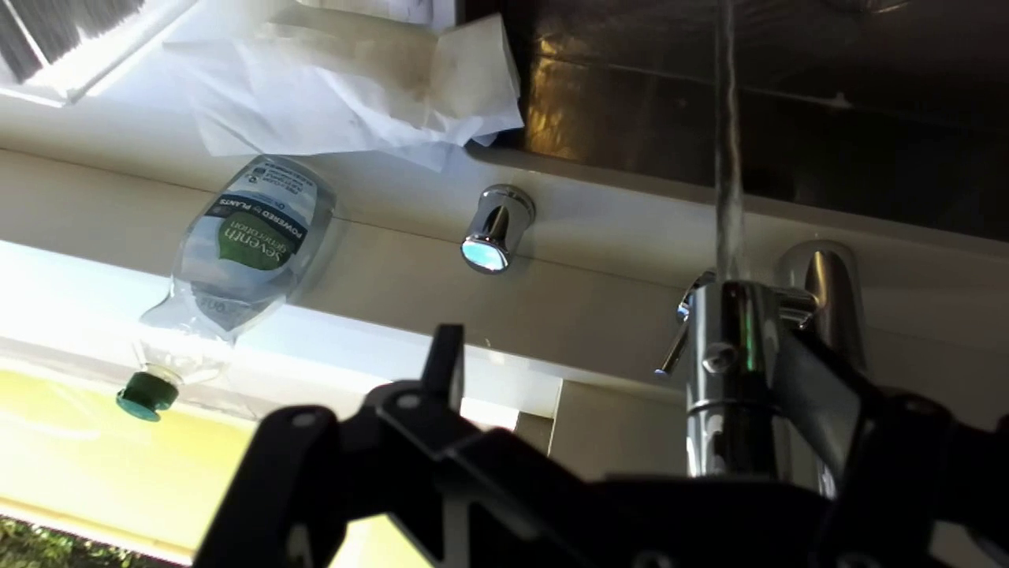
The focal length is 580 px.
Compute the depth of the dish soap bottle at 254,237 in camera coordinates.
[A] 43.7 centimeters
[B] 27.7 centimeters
A
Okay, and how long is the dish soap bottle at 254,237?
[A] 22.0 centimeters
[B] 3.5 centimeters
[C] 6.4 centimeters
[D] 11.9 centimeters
A
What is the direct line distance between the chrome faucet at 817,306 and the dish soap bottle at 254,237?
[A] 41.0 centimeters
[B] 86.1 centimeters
A
